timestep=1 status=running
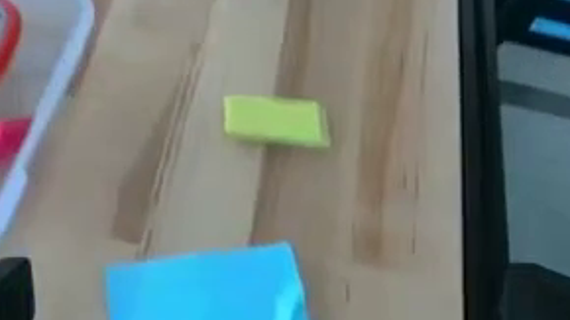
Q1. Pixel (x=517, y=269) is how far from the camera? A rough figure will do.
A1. 108mm

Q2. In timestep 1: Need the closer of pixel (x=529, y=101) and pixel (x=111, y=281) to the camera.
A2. pixel (x=111, y=281)

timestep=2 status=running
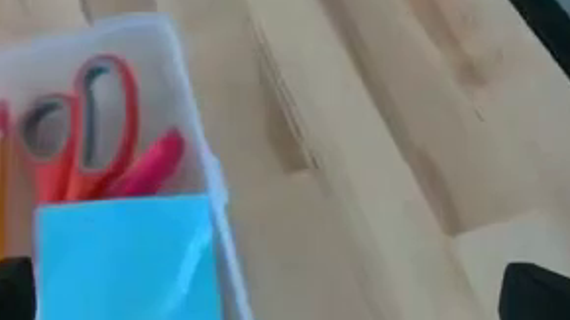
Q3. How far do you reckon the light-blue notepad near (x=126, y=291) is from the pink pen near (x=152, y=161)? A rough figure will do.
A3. 67mm

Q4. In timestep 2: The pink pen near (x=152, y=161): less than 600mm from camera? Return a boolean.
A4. true

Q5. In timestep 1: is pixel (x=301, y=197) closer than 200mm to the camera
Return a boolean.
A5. false

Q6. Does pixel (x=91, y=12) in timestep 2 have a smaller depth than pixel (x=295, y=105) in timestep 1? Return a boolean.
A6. false

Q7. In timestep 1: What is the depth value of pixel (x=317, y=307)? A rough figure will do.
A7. 261mm

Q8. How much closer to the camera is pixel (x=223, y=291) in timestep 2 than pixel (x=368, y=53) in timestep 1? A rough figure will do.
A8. 56mm

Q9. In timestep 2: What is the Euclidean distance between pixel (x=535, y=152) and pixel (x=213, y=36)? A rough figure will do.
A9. 182mm

